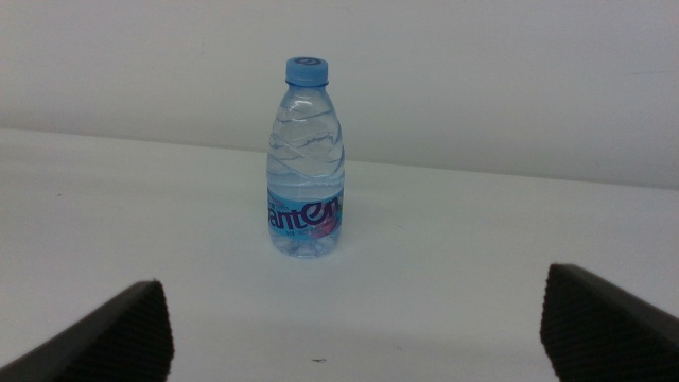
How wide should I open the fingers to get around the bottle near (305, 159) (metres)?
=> Around 0.060 m, I'd say.
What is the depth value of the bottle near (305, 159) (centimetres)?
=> 35.8 cm from the camera.
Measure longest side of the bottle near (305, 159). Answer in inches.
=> It comes to about 6.4 in.
